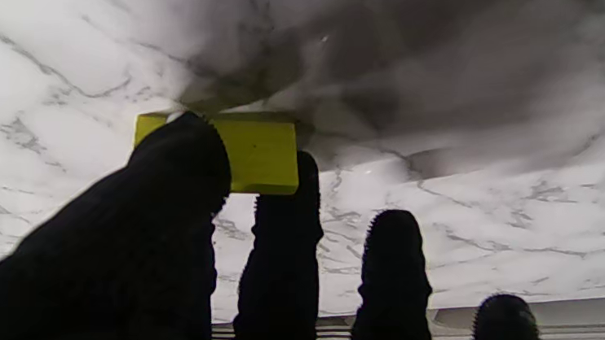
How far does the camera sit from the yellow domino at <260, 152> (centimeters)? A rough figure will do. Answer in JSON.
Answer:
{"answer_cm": 12}
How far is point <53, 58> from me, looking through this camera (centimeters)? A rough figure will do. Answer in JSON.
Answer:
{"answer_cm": 9}
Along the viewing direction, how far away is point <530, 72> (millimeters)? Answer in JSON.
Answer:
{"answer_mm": 114}
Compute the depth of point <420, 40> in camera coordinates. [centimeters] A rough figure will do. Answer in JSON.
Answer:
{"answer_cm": 10}
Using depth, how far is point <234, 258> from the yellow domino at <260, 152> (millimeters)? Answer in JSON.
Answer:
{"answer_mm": 144}
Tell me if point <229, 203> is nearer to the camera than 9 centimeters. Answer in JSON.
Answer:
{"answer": false}
